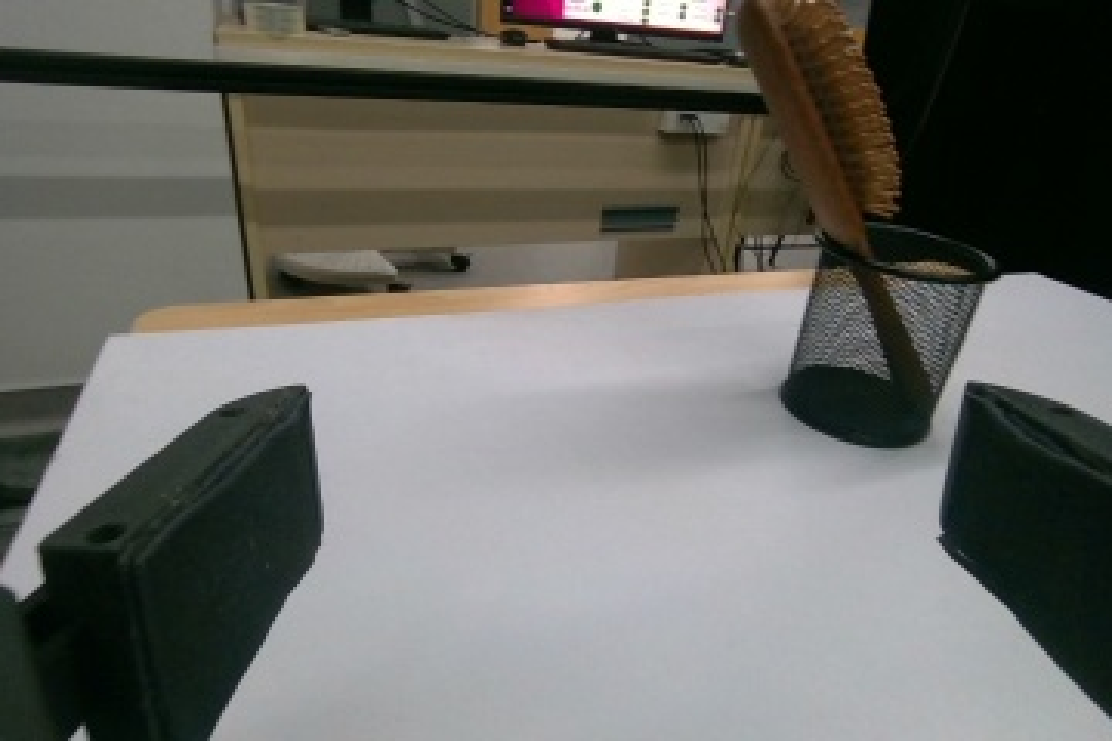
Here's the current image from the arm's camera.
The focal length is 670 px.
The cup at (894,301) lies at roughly 12.5 in from the camera.
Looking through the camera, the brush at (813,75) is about 11.6 in away.
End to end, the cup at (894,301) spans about 4.9 in.
